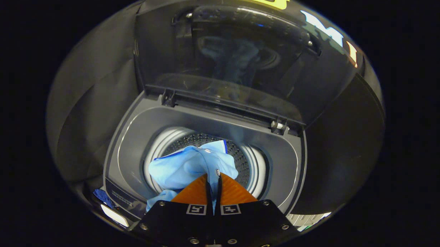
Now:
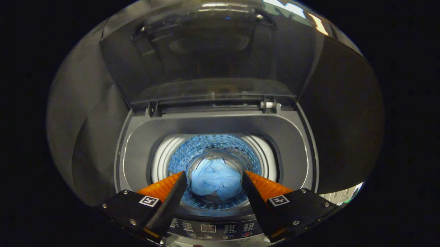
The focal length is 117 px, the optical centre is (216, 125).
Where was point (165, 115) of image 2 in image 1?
[178, 107]
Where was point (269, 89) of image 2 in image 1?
[284, 111]
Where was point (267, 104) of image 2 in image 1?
[278, 125]
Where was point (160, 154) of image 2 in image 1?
[159, 142]
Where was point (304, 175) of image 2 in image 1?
[287, 194]
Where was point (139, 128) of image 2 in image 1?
[147, 111]
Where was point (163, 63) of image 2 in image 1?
[193, 55]
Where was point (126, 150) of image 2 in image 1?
[128, 129]
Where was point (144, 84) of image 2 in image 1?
[166, 71]
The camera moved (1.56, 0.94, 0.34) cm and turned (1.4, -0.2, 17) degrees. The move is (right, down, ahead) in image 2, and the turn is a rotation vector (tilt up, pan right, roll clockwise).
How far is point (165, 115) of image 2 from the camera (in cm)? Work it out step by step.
Match in image 1: (178, 107)
Lens distortion: too large to triangulate
Estimated depth ≈ 19.7 cm
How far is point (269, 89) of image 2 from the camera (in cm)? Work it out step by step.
Match in image 1: (284, 111)
Lens distortion: too large to triangulate
Estimated depth ≈ 18.4 cm
